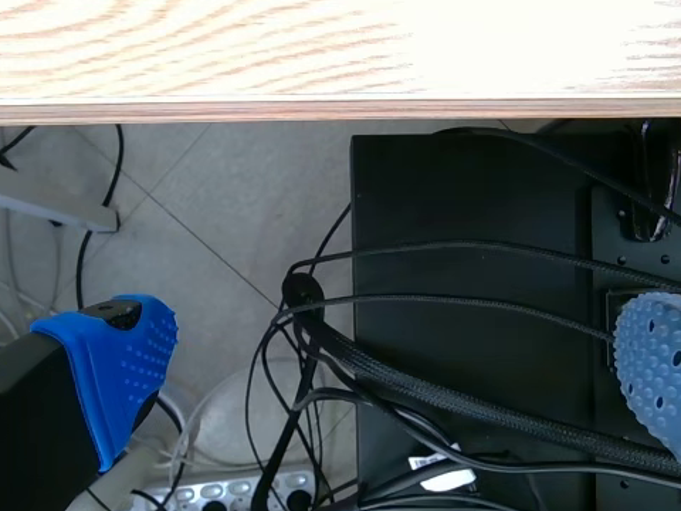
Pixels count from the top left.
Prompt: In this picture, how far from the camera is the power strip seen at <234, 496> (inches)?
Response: 30.1

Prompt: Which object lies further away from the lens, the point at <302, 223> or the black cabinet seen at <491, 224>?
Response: point at <302, 223>

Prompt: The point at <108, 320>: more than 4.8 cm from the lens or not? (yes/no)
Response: Yes

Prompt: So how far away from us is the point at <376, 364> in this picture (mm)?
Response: 343

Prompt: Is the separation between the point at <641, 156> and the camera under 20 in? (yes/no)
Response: Yes

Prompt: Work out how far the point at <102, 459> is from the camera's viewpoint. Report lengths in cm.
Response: 9.3

